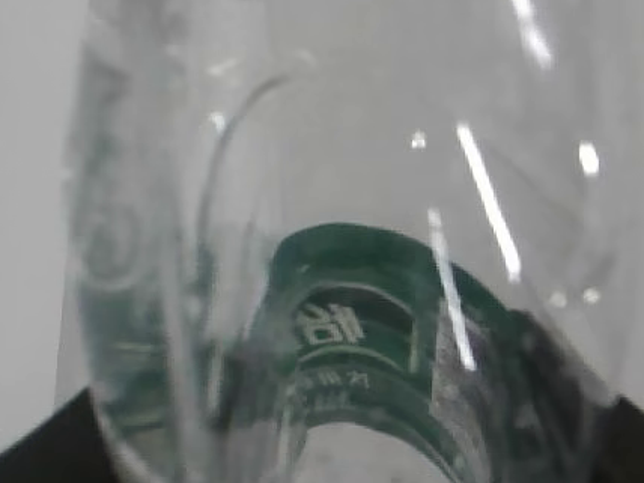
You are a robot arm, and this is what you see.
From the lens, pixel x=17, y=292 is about 400 mm away.
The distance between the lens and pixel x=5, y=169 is 388 mm.
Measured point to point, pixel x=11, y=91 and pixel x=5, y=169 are 40 mm apart.
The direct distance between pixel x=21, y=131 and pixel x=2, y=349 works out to 117 mm.
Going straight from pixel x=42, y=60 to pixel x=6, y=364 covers 162 mm.
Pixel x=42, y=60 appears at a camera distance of 374 mm.
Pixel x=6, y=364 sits 407 mm from the camera.
